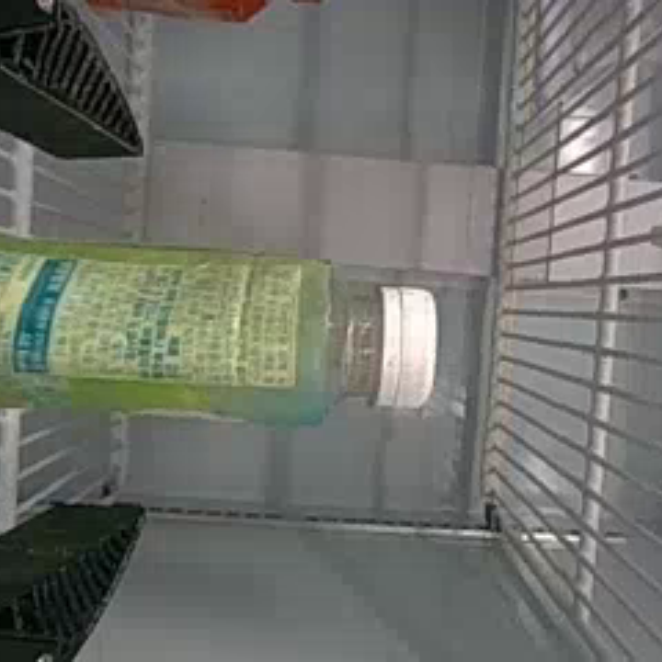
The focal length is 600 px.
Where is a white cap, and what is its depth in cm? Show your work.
Location: (406, 304)
Edge pixels: (405, 407), (411, 292)
Size in the image = sqrt((411 - 405)^2 + (407 - 292)^2) = 115 px
Physical size: about 3.7 cm
Depth = focal length * physical size / size in the image = 600 * 3.7 / 115 = 19.3 cm
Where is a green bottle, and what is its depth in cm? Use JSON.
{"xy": [17, 324], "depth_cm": 16.8}
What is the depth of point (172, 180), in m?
0.444
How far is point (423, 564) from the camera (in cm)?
38.1
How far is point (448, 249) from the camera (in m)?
0.456
